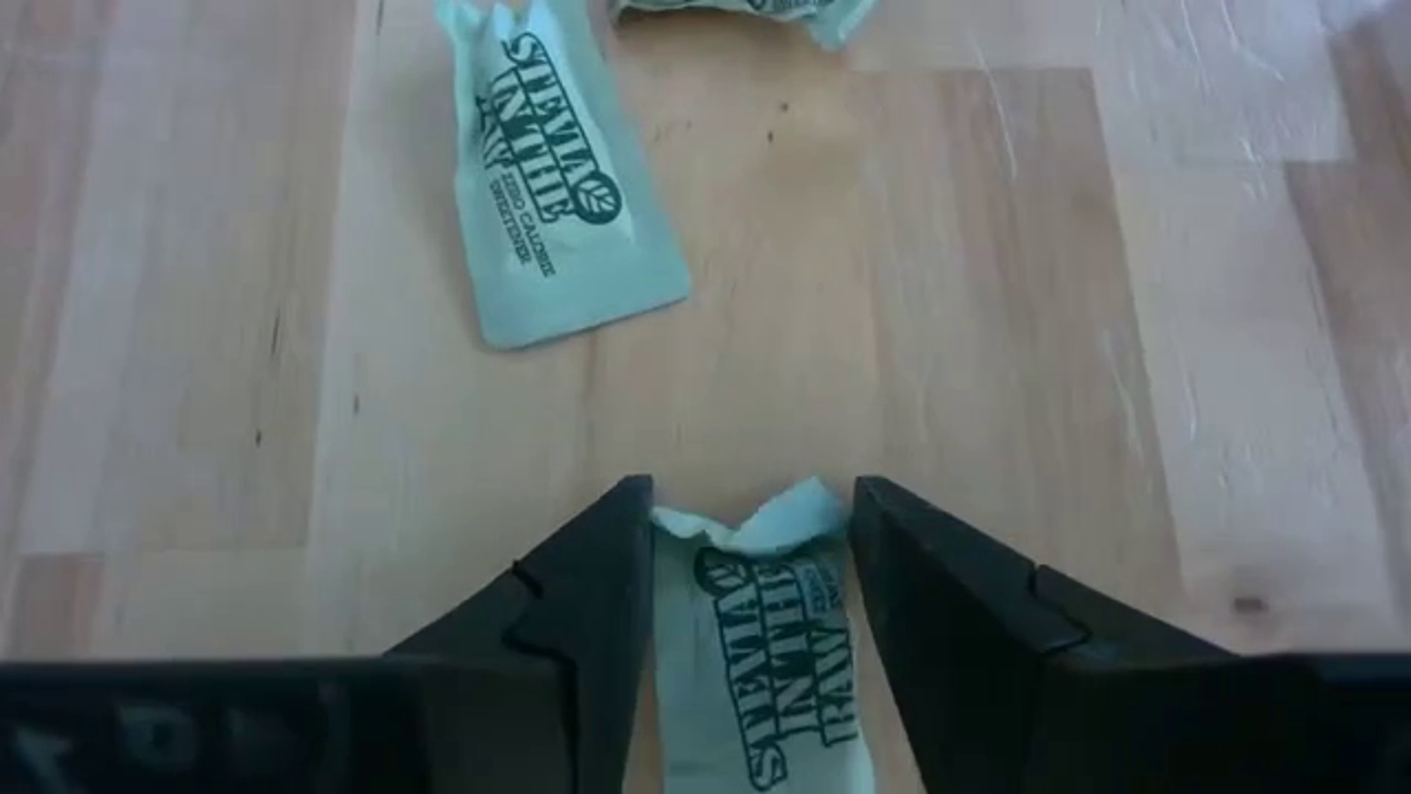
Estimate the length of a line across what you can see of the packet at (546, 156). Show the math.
Real size ≈ 2.9 cm
Opposite edges: (456, 179), (634, 135)
Apparent size = √((634 − 456)² + (179 − 135)²) = 183 px
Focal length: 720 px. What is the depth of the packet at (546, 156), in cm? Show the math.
Distance from the camera = focal length × real size ÷ apparent size = 720 × 2.9 ÷ 183 = 11.4 cm
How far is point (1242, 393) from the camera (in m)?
0.110
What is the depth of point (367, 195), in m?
0.117
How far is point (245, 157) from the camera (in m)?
0.119
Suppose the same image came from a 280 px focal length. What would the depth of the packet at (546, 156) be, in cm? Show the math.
Distance from the camera = focal length × real size ÷ apparent size = 280 × 2.9 ÷ 183 = 4.4 cm
